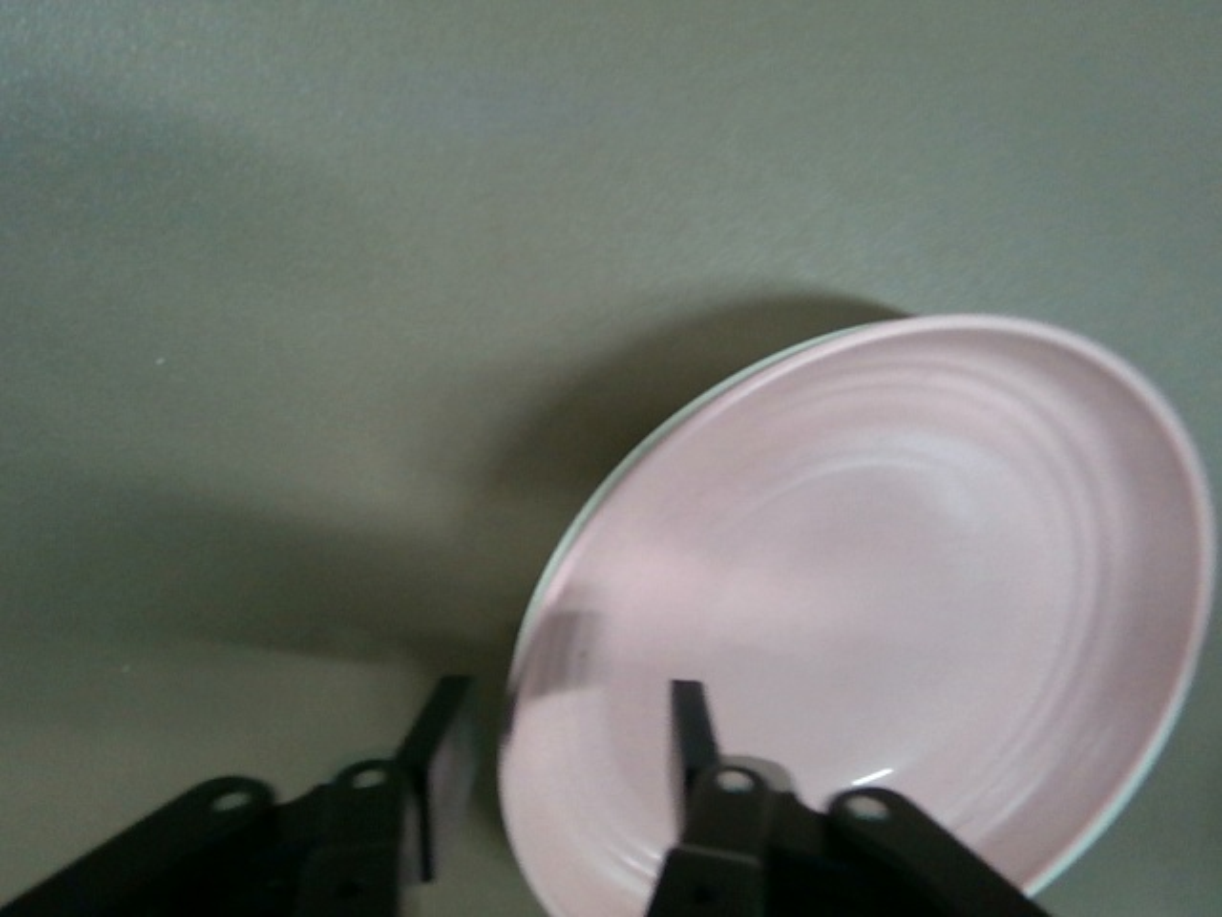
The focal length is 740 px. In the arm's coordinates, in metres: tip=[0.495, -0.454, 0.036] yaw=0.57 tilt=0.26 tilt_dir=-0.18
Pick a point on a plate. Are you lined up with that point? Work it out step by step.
Plate: at (919, 543)
Spot straight below the gripper: (561, 707)
Gap right in the image: about 0.097 m
Gap up in the image: about 0.031 m
Image right, in the arm's axes = (cos(yaw), sin(yaw)) = (cos(0.57), sin(0.57)) = (0.842, 0.540)
Image up, in the arm's axes = (-sin(yaw), cos(yaw)) = (-0.540, 0.842)
Move = gap right * image right + gap up * image up = 0.097 * (0.842, 0.540) + 0.031 * (-0.540, 0.842) = (0.065, 0.078) m
Target = tip + move = (0.495, -0.454) + (0.065, 0.078) = (0.560, -0.376) m
Distance to move = sqrt(0.065^2 + 0.078^2) = 0.102 m
Lined up (within 0.02 m)? 0.102 >= 0.02, so no
